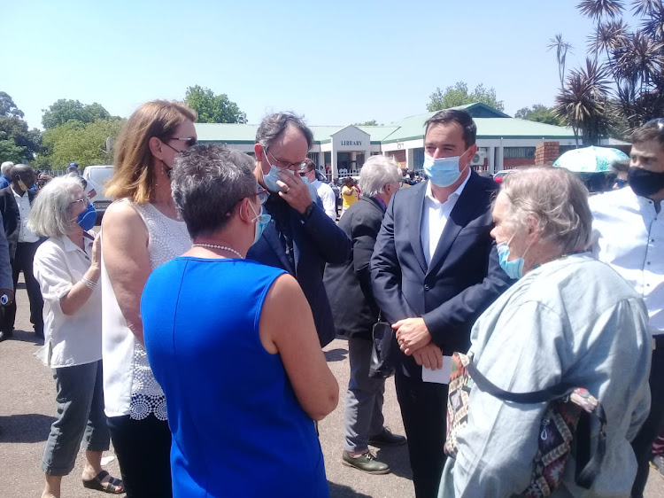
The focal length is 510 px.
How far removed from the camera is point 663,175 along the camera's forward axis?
2613 millimetres

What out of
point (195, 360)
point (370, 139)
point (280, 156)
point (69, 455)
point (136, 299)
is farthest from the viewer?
point (370, 139)

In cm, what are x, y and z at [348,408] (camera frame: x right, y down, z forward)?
(12, 114, 363)

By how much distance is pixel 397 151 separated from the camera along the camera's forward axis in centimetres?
3775

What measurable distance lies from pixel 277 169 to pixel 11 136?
76839 millimetres

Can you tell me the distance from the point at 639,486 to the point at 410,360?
52.3 inches

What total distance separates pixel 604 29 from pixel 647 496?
22.6 m

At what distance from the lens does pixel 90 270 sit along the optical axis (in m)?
2.88

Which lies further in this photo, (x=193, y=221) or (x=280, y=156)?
(x=280, y=156)

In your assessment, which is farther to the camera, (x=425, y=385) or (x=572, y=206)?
(x=425, y=385)

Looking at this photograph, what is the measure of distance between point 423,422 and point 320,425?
6.26 ft

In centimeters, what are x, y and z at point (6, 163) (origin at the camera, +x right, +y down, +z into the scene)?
(-583, -153, 906)

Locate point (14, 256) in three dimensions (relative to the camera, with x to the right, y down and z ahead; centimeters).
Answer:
(-445, 11, 708)

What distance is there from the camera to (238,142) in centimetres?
3662

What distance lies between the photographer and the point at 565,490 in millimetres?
1538

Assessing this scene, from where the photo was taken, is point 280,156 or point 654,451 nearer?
point 280,156

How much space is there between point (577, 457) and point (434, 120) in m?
1.86

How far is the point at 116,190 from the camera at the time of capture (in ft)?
6.68

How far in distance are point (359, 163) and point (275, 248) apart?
1504 inches

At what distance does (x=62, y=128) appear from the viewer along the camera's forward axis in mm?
56250

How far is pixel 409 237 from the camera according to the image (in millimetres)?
2658

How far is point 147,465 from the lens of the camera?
202cm

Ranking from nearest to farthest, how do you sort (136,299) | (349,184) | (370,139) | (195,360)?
(195,360), (136,299), (349,184), (370,139)
